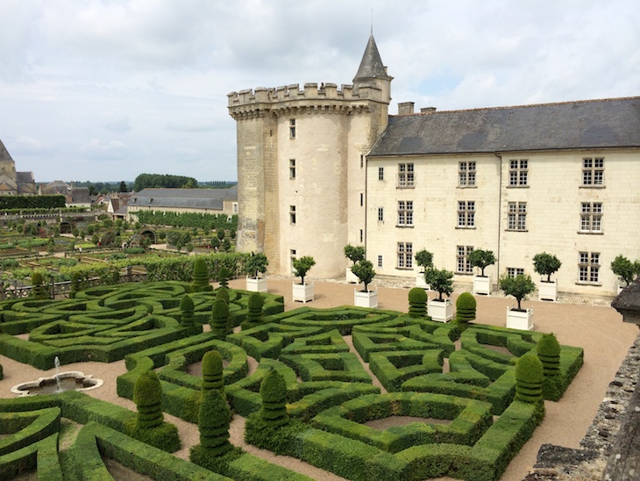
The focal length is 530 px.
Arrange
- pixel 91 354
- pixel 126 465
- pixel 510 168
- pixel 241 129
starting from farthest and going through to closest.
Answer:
pixel 241 129 → pixel 510 168 → pixel 91 354 → pixel 126 465

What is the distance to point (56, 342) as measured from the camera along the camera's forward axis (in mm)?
19969

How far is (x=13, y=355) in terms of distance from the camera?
1989 cm

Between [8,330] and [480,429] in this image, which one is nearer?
[480,429]

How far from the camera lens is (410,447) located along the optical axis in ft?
40.6

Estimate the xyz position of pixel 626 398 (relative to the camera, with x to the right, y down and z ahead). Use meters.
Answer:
(9.06, 4.65, 15.57)

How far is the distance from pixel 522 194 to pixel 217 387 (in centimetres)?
2405

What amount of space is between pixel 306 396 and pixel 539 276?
21.2m

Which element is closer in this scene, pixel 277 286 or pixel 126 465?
pixel 126 465

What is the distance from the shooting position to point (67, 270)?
109ft

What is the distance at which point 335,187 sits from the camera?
37.5m

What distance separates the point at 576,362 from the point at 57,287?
90.2ft

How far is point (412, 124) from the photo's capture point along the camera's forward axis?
3734 cm

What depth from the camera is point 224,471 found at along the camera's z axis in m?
11.4

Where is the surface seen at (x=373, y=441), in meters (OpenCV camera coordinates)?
(1.23, 4.66, 12.25)

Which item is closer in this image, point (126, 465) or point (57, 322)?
point (126, 465)

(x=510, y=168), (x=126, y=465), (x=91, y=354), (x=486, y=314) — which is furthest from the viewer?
(x=510, y=168)

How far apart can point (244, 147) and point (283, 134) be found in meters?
3.51

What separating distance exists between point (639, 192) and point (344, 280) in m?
18.8

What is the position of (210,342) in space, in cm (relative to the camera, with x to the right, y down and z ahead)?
(-417, 390, 2011)

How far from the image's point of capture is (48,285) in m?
29.7

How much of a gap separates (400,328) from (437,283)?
3.99 m

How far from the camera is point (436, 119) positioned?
36.7 metres
